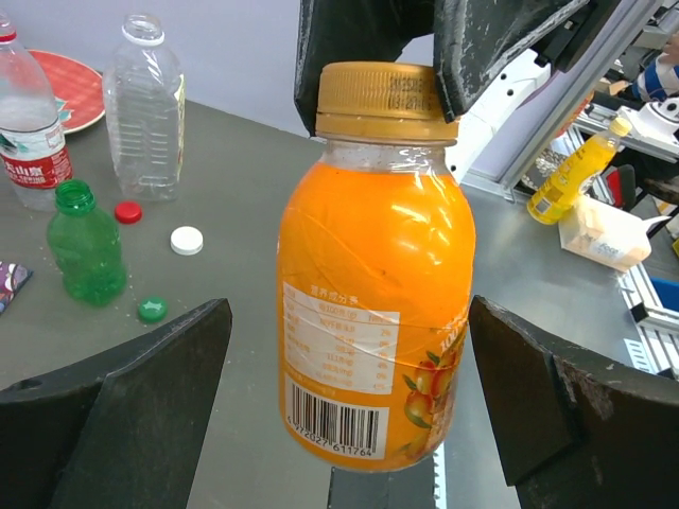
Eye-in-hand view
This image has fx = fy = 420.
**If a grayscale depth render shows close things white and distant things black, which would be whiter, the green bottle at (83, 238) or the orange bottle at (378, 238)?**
The orange bottle.

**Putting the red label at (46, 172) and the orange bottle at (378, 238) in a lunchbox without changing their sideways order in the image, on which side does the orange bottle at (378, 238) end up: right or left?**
Right.

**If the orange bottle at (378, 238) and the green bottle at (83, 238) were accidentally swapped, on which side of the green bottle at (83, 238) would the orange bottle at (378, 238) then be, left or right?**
Left.

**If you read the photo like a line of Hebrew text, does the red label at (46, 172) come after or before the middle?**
After.

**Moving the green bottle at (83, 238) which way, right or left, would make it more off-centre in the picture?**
Left.

